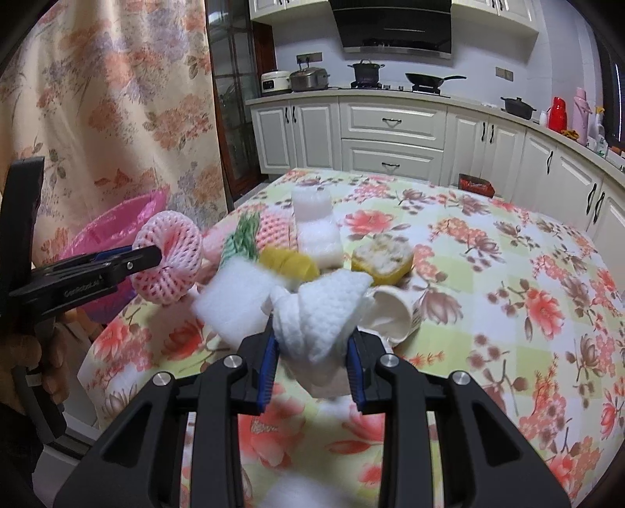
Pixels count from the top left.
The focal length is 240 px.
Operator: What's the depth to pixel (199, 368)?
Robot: 19.6 centimetres
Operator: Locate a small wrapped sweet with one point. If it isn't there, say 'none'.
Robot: none
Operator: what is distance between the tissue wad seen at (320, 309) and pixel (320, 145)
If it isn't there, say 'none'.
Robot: 178.3 centimetres
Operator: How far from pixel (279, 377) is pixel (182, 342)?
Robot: 11.6 centimetres
